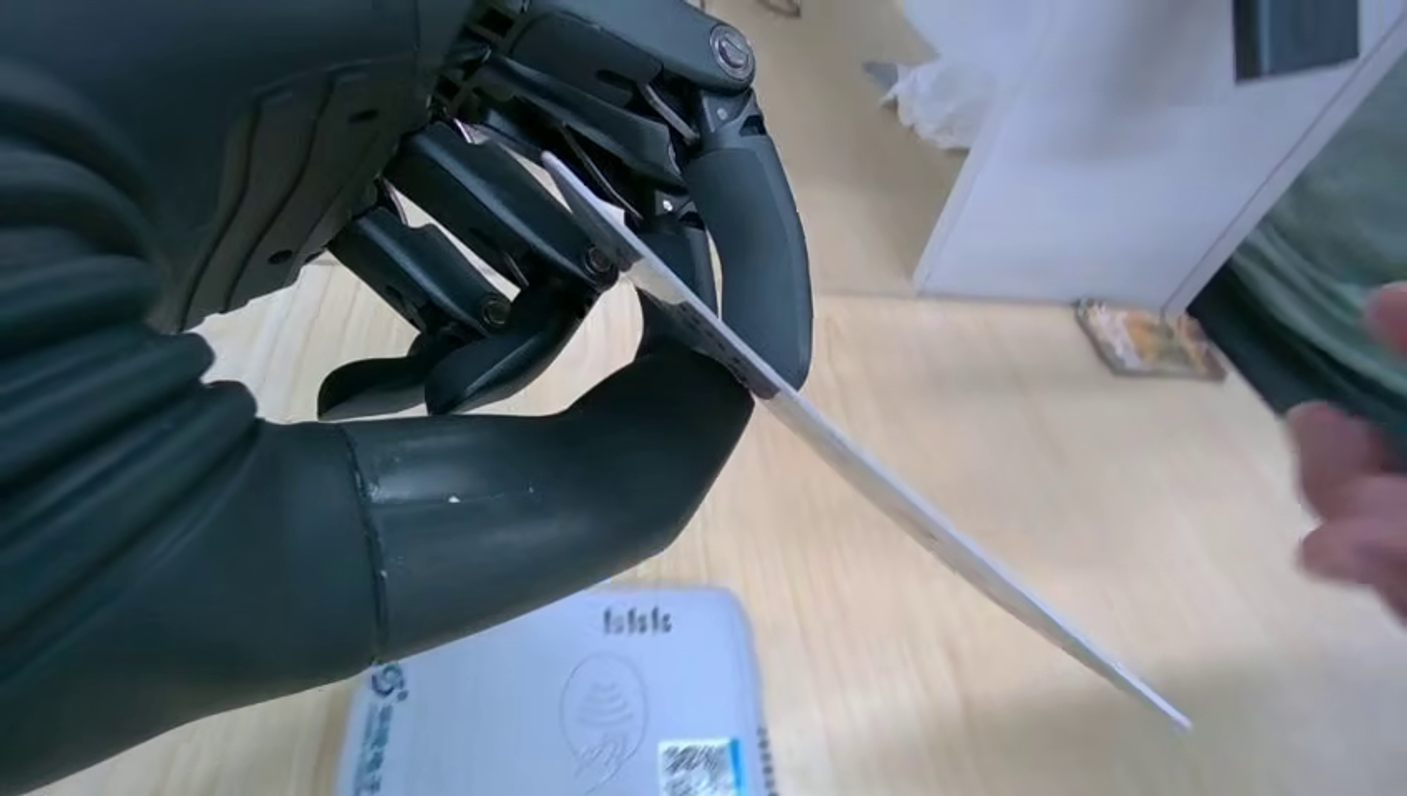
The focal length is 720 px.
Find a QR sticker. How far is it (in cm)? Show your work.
Position in the image: (701, 766)
Edges: (659, 767), (739, 767)
Span in pixels = 739 - 659 = 80 px
Actual span ≈ 2.2 cm
Depth = focal length * actual span / span in pixels = 720 * 2.2 / 80 = 19.8 cm
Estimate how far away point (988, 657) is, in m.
0.264
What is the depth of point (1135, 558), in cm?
30.7
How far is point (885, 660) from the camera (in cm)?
25.6
